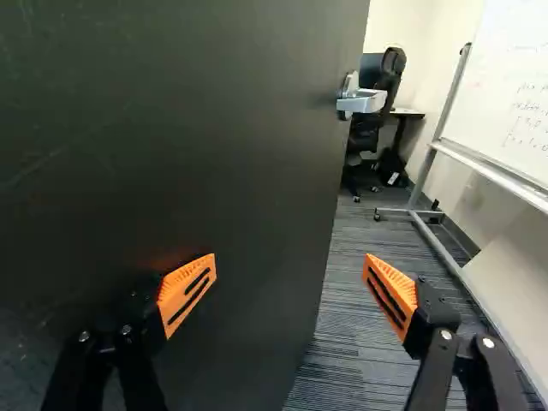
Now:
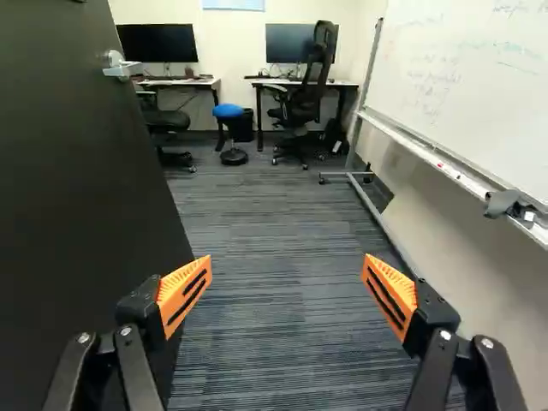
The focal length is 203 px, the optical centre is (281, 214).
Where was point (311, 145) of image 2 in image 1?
[363, 175]
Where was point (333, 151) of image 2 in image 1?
[388, 183]
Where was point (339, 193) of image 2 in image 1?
[400, 235]
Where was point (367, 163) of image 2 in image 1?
[434, 200]
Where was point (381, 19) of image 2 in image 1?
[469, 44]
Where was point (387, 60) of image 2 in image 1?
[478, 88]
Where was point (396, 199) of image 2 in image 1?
[484, 253]
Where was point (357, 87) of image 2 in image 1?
[423, 116]
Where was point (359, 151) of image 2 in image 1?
[424, 186]
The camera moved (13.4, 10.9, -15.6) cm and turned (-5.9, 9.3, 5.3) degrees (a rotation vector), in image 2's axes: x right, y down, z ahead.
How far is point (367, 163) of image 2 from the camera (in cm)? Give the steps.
In image 1: (434, 200)
Lens distortion: small
Without the rotation = (434, 200) rotated by (5.9, -9.3, -5.3) degrees = (387, 170)
Parallax in x = 387 - 367 = 20 px
Pixels from centre = 387 - 281 = 106 px
Depth = (focal length · move right - pixels from centre · move ahead) / parallax = (203 · 13.4 - 106 · (-15.6)) / 20 = (2720.2 - (-1653.6)) / 20 = 4373.8 / 20 = 218.7 cm
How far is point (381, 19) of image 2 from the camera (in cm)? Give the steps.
In image 1: (469, 44)
Lens distortion: too large to triangulate
Depth by eye ≈ 134.4 cm
